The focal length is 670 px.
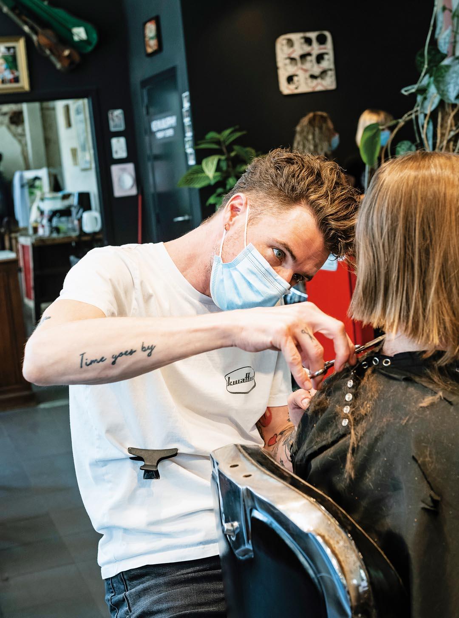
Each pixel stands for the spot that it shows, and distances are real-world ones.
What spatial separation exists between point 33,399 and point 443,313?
4.98 metres

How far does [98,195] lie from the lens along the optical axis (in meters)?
7.43

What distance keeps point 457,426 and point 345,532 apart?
0.82ft

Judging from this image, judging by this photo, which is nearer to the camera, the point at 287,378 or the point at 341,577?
the point at 341,577

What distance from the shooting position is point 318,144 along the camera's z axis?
527 cm

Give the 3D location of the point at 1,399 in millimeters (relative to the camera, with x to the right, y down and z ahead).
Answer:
(-1852, 738, 5441)

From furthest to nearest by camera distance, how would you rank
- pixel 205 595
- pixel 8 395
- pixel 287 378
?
pixel 8 395 > pixel 287 378 > pixel 205 595

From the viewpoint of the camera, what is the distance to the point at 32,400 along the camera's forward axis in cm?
552

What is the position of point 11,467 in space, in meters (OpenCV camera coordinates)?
(-1.36, 0.99, 4.16)

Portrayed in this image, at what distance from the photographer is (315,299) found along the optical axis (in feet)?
9.07

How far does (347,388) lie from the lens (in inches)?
44.6

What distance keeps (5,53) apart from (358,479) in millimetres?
6919

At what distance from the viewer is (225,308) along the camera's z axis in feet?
5.12

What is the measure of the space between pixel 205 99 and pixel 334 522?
5.73 m

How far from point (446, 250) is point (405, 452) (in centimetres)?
31

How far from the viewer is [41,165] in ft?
39.3

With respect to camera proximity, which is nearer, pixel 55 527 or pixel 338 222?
pixel 338 222

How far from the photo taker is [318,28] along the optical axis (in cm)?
624

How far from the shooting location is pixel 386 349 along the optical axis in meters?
1.14

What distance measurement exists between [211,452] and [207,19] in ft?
18.8

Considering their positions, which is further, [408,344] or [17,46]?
[17,46]

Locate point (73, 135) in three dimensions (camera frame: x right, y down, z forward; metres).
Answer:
(-2.40, -2.67, 10.29)

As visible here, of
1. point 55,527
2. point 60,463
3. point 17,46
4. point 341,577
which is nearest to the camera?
point 341,577
